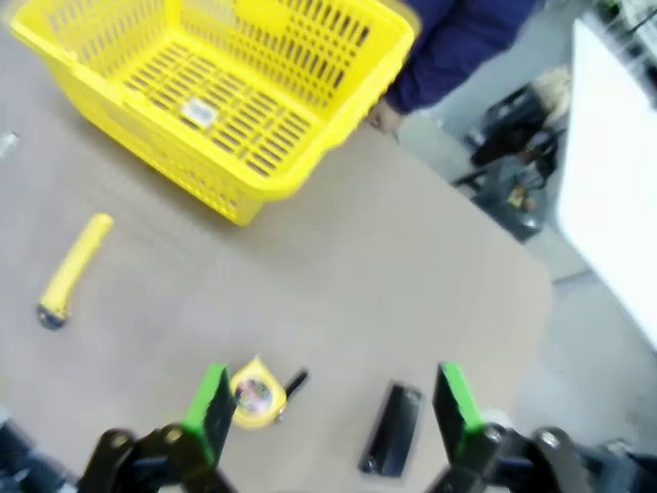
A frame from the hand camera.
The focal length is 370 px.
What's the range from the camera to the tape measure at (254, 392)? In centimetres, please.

~37.8 centimeters.

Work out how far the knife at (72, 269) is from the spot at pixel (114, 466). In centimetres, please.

~35.2 centimeters.

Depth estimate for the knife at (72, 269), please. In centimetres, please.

~34.5 centimeters.

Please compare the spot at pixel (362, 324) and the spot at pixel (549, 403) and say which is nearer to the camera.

The spot at pixel (362, 324).

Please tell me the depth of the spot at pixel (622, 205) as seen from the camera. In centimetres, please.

~67.3 centimeters.

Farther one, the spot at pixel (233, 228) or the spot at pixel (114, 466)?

The spot at pixel (233, 228).

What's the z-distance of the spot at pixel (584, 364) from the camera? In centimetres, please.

~153.3 centimeters.

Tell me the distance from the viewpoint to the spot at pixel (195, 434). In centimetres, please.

~9.0 centimeters.

